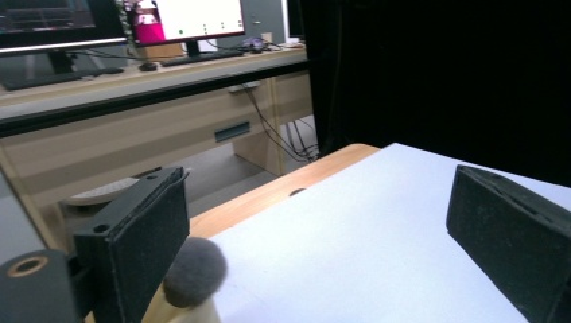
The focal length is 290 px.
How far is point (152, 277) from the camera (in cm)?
7.4
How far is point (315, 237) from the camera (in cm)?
37.8
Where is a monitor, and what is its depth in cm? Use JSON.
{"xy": [167, 22], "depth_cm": 153.0}
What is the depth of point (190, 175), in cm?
199.2
